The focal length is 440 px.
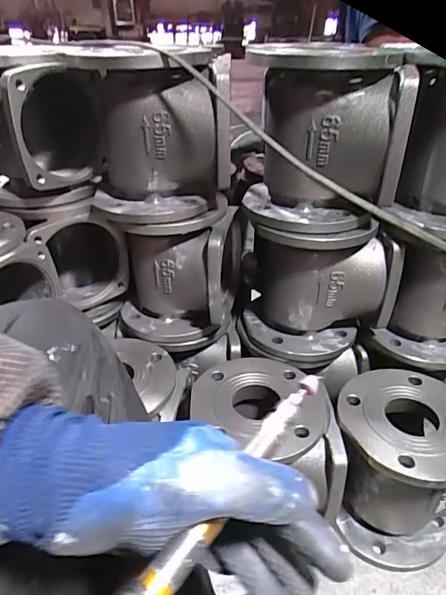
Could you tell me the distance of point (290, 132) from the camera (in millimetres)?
512

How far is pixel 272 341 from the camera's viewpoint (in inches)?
26.17

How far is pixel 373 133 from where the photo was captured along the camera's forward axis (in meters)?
0.48

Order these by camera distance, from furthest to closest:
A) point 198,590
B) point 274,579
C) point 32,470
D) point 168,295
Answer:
point 168,295 > point 198,590 > point 274,579 > point 32,470

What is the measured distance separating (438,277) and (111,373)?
446 mm

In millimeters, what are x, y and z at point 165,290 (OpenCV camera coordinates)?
(-86, -11, 665)

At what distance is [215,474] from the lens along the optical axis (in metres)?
0.20

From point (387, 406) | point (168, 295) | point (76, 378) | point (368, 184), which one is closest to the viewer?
point (76, 378)

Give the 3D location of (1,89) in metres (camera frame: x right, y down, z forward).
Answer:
(-0.272, -0.256, 0.542)

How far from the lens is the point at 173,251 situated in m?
0.63

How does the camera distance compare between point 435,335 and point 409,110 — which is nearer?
point 409,110

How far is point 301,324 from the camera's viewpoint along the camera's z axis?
25.30 inches

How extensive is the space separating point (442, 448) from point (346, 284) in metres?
0.23

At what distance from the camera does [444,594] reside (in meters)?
0.56

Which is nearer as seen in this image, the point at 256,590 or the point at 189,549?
the point at 189,549

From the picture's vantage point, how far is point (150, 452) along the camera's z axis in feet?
0.66

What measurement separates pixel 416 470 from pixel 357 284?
240 mm

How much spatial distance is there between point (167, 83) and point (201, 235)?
0.19 metres

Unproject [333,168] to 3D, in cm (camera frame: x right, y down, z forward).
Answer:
(13.0, -15.2, 51.9)

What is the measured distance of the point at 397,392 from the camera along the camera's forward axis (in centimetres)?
58.4

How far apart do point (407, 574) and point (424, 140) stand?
0.56m

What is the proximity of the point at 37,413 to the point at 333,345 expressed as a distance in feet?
1.64

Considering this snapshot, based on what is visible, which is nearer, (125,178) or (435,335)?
(125,178)
